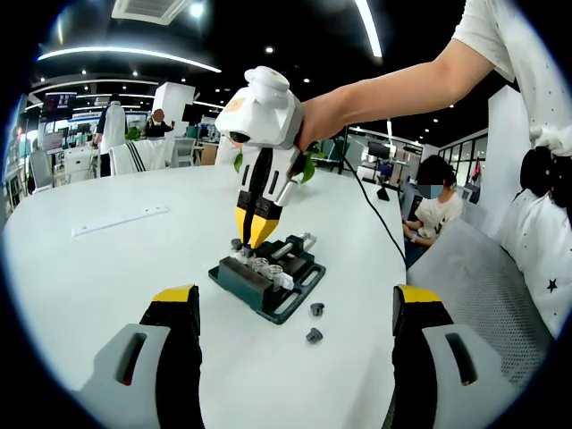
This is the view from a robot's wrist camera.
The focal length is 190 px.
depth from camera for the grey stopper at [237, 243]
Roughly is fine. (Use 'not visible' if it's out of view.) About 25 cm.
